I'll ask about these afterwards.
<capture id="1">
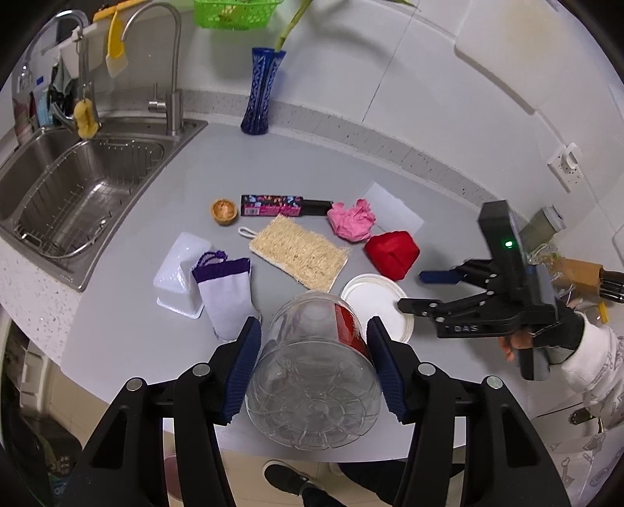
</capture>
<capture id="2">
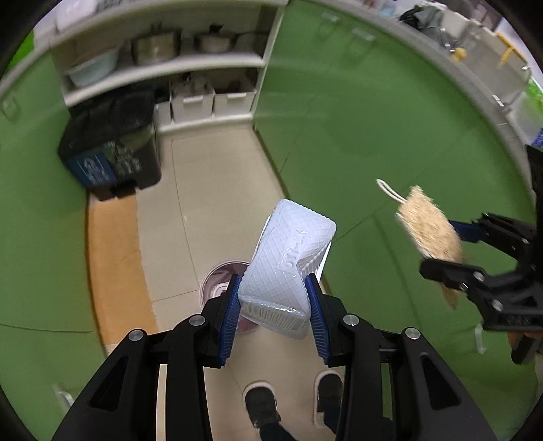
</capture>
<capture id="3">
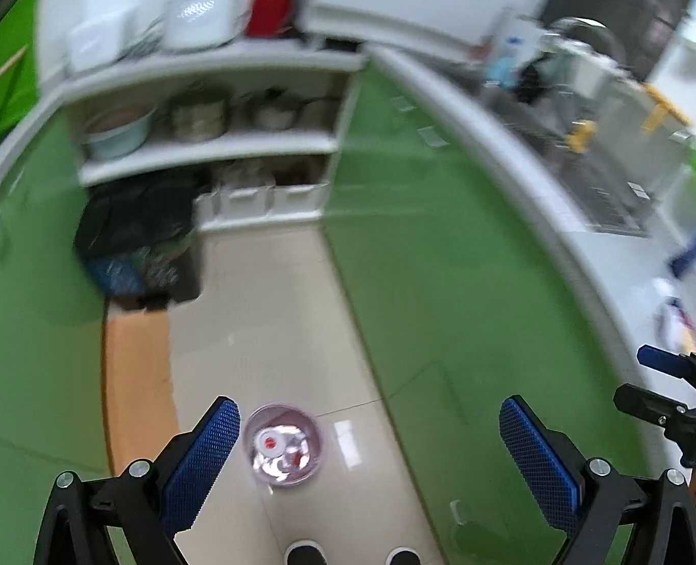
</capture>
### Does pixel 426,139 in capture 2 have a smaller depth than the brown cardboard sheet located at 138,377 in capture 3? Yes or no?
yes

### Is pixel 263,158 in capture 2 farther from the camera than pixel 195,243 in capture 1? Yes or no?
yes

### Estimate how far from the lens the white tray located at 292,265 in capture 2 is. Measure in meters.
0.105 meters

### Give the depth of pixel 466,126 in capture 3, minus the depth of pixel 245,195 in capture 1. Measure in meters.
0.167 meters

